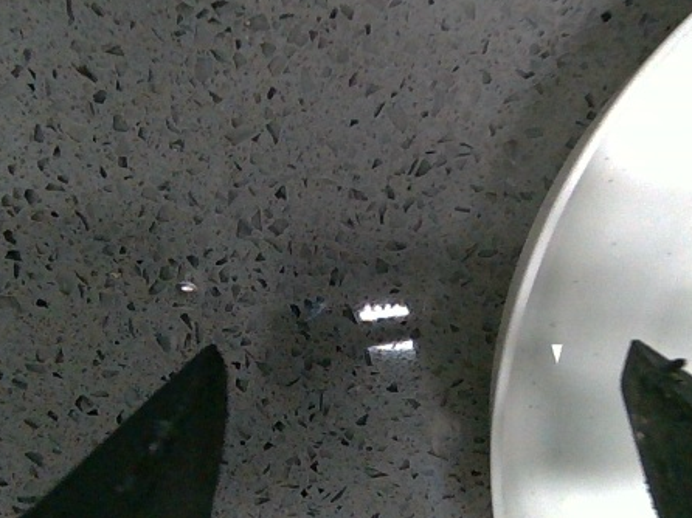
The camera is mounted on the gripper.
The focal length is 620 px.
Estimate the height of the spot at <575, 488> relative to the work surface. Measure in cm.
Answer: 0.0 centimeters
